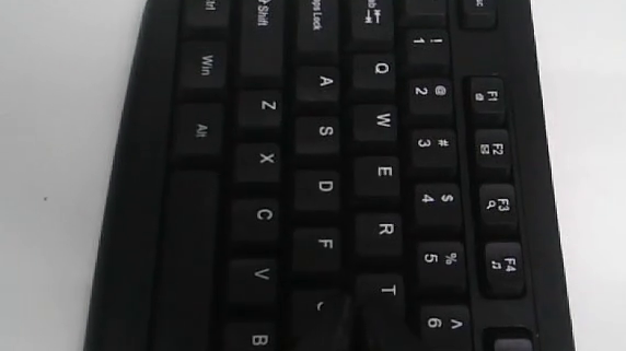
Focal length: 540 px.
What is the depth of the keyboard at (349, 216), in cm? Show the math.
True span ≈ 14.4 cm
Edges: (102, 237), (552, 200)
Span in pixels = √((552 - 102)² + (237 - 200)²) = 452 px
Distance from the camera = focal length × true span / span in pixels = 540 × 14.4 / 452 = 17.2 cm
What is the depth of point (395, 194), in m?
0.17
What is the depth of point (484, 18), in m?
0.19
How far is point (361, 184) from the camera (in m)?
0.17
